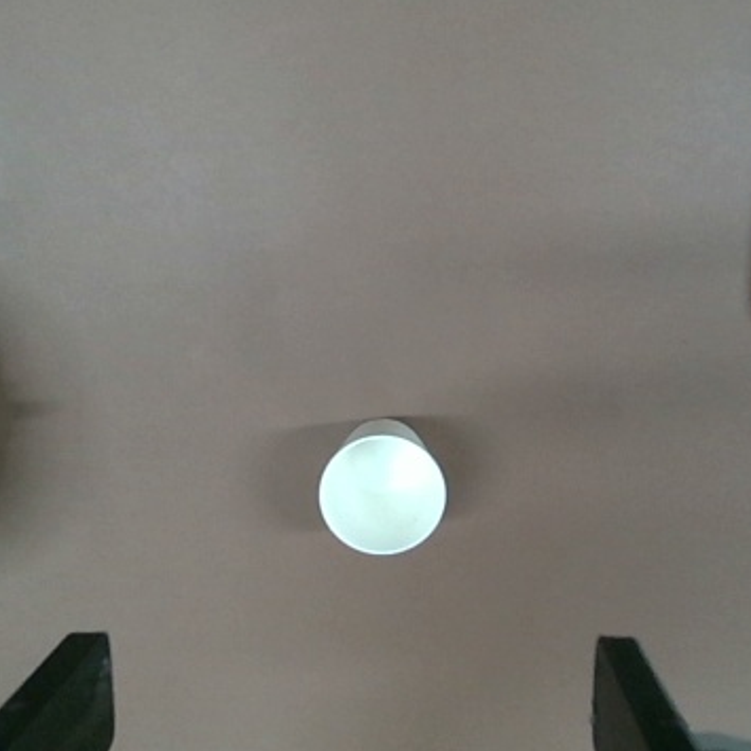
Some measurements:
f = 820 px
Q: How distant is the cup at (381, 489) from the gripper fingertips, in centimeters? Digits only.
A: 33.2
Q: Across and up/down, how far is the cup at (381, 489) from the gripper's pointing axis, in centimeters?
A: 0.4 left; 3.8 down
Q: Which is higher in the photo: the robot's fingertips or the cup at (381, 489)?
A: the cup at (381, 489)
